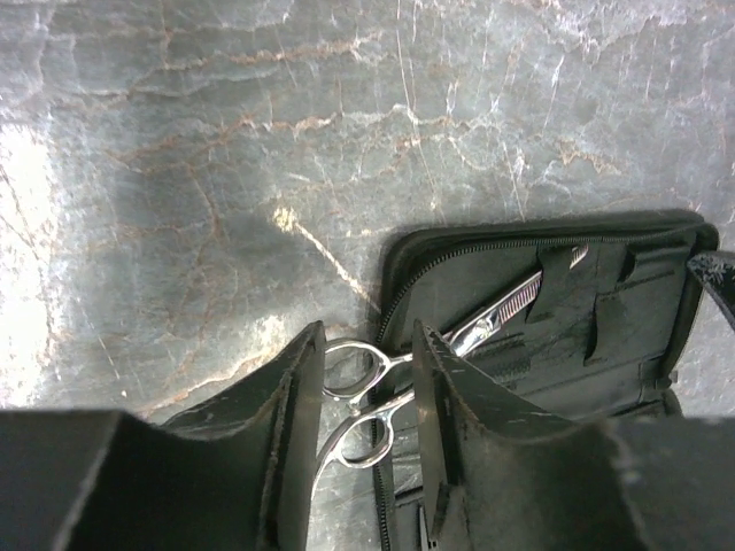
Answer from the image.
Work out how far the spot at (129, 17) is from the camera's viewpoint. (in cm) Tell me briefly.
From the viewpoint of this photo, the spot at (129, 17) is 11.8 centimeters away.
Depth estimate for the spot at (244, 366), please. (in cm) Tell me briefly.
From the viewpoint of this photo, the spot at (244, 366) is 16.3 centimeters away.
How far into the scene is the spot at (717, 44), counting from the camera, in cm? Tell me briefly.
The camera is separated from the spot at (717, 44) by 23.0 centimeters.
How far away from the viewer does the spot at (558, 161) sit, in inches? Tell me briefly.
The camera is separated from the spot at (558, 161) by 8.0 inches.
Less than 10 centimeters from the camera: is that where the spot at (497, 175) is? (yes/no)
no
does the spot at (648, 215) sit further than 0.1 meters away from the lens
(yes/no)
yes
